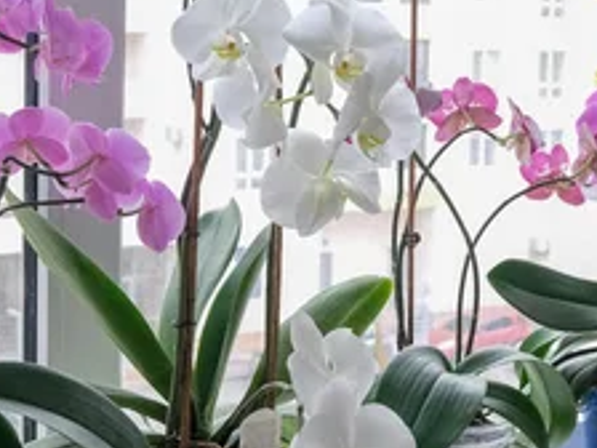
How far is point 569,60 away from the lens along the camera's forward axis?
1.62m

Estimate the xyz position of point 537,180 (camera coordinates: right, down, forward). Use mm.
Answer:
(240, -44, 1394)

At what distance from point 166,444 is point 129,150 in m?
0.27

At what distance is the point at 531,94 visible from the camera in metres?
1.60

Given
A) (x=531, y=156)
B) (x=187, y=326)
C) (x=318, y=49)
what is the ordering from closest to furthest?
(x=318, y=49), (x=187, y=326), (x=531, y=156)

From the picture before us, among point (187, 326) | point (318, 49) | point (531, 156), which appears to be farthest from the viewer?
point (531, 156)

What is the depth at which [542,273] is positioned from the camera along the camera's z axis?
1401 mm

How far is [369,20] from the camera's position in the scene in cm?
94

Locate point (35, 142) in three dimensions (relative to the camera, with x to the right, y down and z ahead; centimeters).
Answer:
(-19, -6, 103)

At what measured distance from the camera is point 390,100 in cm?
96

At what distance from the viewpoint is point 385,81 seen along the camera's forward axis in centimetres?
93

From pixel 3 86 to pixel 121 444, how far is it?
1.37 feet

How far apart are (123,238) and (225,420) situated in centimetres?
23

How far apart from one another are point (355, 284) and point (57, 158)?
337 millimetres

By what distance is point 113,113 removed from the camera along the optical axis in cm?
129

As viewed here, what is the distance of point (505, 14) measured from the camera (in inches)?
61.4

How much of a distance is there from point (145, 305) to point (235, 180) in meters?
0.15

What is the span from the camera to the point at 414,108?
3.14 ft

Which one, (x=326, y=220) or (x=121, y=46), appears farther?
(x=121, y=46)

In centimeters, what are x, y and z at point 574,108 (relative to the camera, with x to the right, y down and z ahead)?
(33, -14, 164)

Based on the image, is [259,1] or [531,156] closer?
[259,1]

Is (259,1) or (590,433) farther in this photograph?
(590,433)

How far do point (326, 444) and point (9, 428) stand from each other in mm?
218
